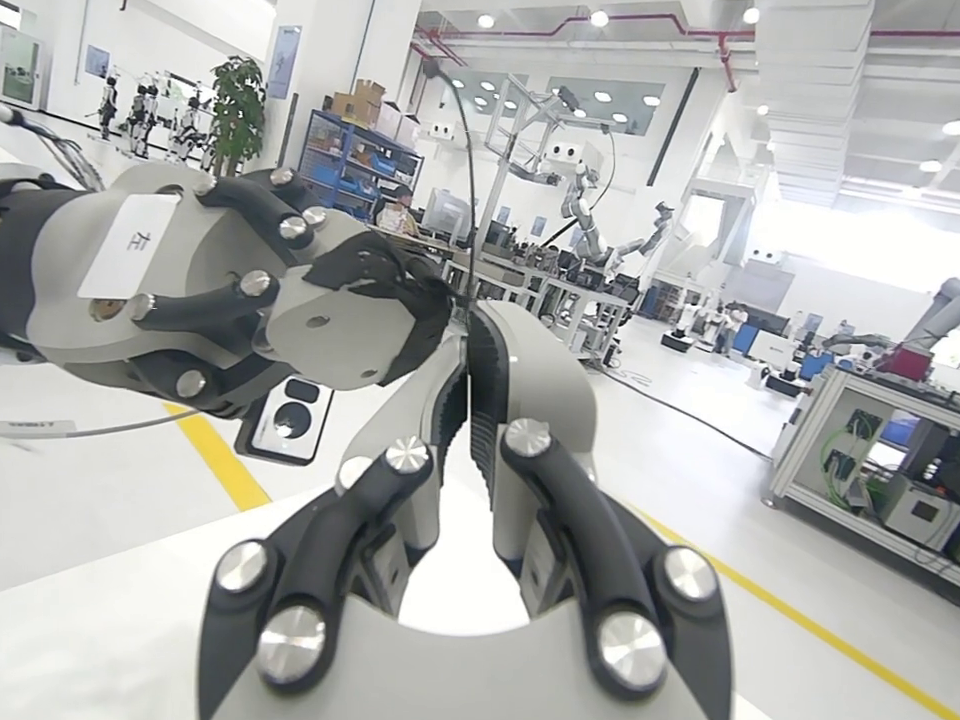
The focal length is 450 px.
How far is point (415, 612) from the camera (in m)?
0.399
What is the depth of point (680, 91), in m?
5.732
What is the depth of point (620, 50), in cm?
605.8
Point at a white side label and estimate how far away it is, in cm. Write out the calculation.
Position in the image: (118, 271)
Opposite edges: (104, 298), (155, 195)
Size in the image = sqrt((155 - 104)**2 + (298 - 195)**2) = 115 px
Real size ~ 3.6 cm
Depth = focal length * real size / size in the image = 450 * 3.6 / 115 = 14.1 cm
